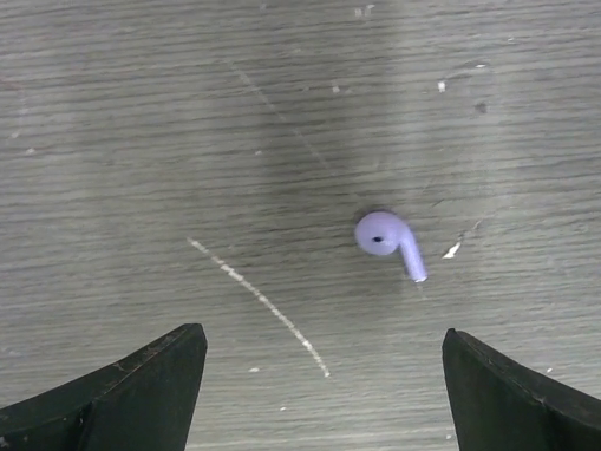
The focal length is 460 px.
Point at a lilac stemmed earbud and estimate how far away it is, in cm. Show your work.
Position in the image: (381, 233)
Opposite edges: (359, 220), (422, 258)
Size in the image = sqrt((422 - 359)^2 + (258 - 220)^2) = 74 px
True size ≈ 2.8 cm
Distance = focal length * true size / size in the image = 460 * 2.8 / 74 = 17.4 cm
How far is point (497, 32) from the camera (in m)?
0.14
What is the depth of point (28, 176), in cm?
15.8
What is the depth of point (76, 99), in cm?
14.9
